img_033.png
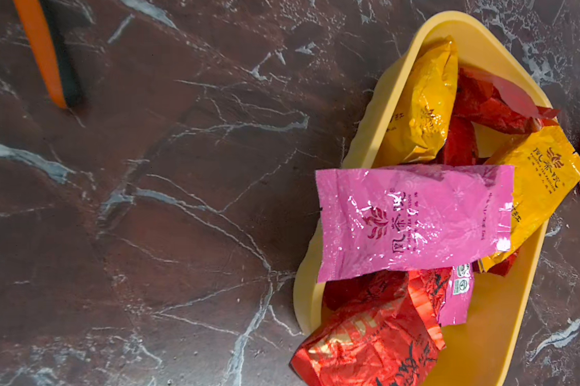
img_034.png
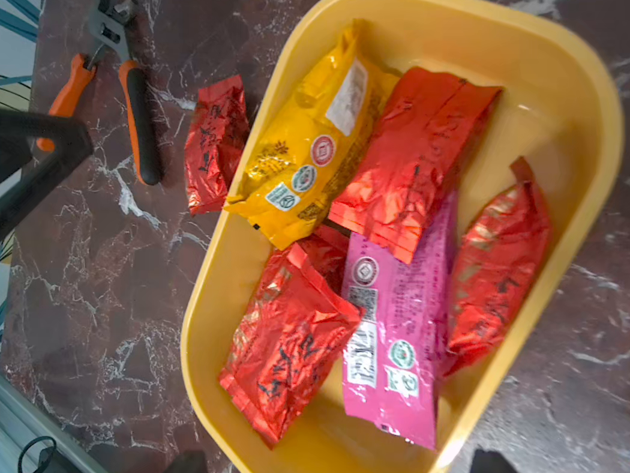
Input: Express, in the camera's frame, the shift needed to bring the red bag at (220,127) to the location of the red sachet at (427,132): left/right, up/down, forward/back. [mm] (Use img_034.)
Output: right: 127 millimetres, down: 22 millimetres and back: 76 millimetres
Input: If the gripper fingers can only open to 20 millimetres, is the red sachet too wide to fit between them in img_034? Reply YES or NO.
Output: YES
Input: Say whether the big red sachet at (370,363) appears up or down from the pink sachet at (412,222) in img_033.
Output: down
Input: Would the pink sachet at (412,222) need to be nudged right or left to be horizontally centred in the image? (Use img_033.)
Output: left
